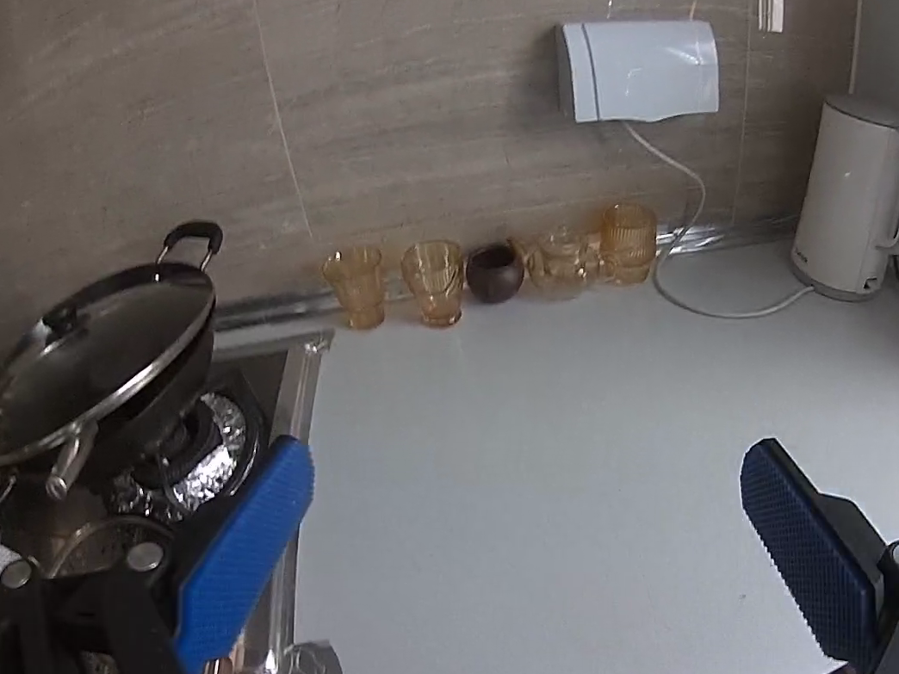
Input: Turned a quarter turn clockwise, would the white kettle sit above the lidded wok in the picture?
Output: no
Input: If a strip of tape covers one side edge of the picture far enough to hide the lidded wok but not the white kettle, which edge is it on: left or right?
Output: left
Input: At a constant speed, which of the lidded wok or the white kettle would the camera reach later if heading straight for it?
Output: the white kettle
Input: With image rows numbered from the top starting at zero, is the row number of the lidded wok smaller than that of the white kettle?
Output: no
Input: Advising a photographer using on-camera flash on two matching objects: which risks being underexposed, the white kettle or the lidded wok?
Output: the white kettle
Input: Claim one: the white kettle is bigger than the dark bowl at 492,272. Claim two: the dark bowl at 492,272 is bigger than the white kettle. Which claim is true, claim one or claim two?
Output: claim one
